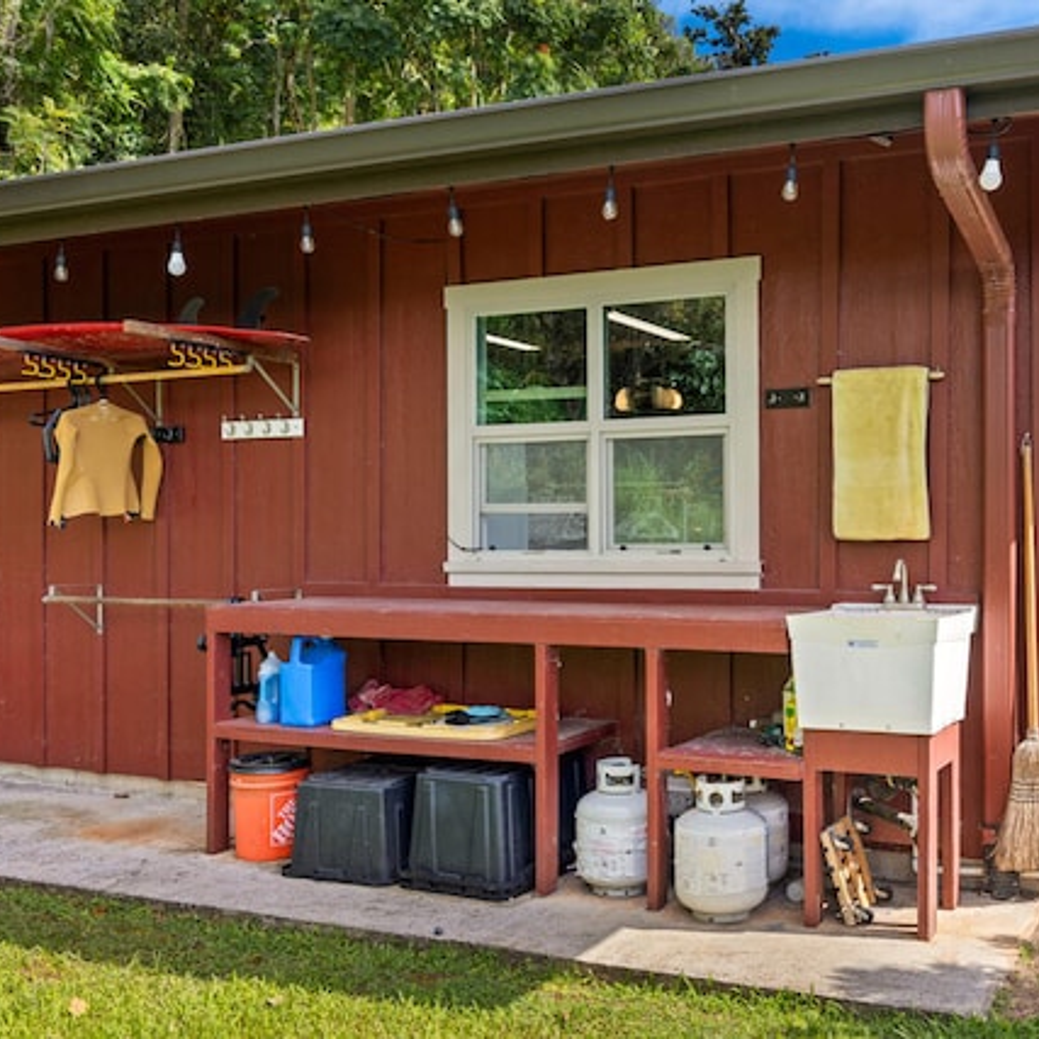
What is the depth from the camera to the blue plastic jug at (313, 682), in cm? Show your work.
Edges: (313, 636), (313, 727)
True span across the view: about 34.6 cm
Apparent span = 727 - 636 = 91 px
Focal length: about 1250 px
Distance from the camera = focal length * true span / apparent span = 1250 * 34.6 / 91 = 475.3 cm
